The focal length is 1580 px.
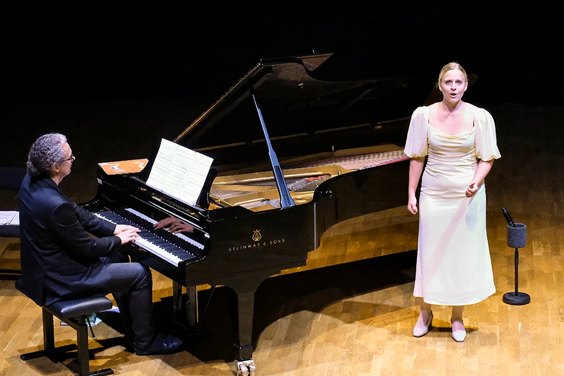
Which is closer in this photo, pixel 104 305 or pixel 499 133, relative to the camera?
pixel 104 305

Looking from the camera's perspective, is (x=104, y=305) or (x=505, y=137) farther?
(x=505, y=137)

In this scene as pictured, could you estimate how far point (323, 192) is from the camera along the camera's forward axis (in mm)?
9141

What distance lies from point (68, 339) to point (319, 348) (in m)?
1.54

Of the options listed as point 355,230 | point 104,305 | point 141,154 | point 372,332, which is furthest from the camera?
point 141,154

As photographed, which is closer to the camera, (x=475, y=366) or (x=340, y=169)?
(x=475, y=366)

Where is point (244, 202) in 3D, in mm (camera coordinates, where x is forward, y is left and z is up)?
(9391, 222, -84)

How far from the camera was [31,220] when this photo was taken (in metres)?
8.09

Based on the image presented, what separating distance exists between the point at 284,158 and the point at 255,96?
2.06 m

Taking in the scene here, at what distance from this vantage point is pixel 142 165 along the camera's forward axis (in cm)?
1016

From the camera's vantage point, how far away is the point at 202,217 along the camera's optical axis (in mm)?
8141

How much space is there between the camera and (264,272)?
836 centimetres

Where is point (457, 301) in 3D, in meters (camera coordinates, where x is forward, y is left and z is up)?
(9.21, -1.02, -0.66)

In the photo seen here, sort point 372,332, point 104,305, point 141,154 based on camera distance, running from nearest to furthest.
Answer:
point 104,305 < point 372,332 < point 141,154

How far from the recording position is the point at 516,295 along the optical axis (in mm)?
10422

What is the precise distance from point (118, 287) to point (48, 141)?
934 mm

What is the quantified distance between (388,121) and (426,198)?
132 inches

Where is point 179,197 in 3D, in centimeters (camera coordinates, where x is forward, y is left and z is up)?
(866, 56, -5)

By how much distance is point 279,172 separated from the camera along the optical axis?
889cm

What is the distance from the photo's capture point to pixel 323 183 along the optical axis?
912 centimetres

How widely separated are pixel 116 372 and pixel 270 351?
966mm

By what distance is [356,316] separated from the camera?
10.1 m

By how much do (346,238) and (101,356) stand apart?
14.0 ft
